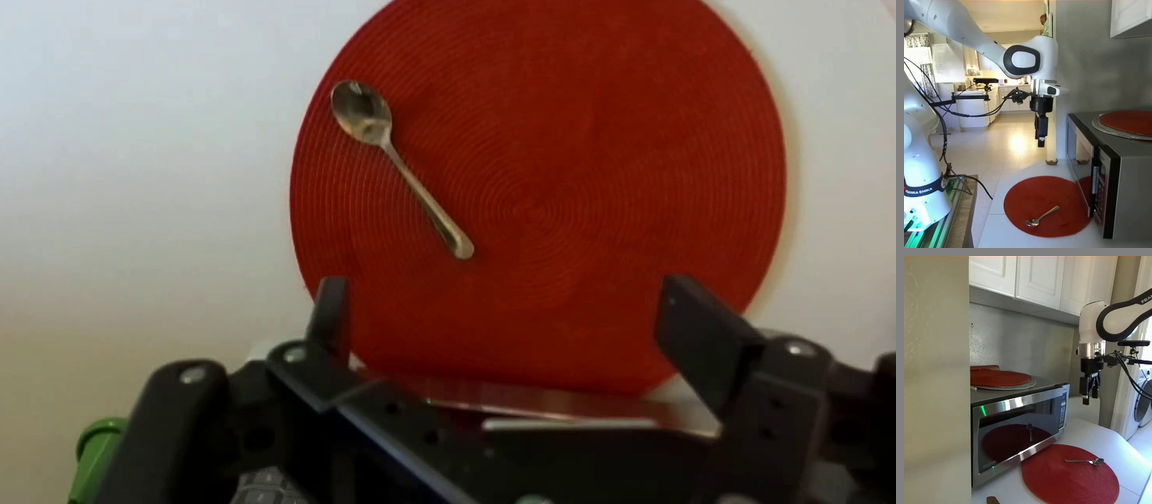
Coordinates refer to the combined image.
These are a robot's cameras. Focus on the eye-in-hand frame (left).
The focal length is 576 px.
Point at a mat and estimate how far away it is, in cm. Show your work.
Location: (539, 175)
Edges: (297, 142), (786, 193)
Size in the image = √((786 − 297)² + (193 − 142)²) = 492 px
Actual size ≈ 36.7 cm
Depth = focal length × actual size / size in the image = 576 × 36.7 / 492 = 43.0 cm
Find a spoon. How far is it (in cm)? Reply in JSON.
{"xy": [406, 175], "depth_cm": 43.6}
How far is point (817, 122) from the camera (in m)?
0.414
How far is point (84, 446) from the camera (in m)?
0.511
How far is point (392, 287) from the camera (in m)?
0.464
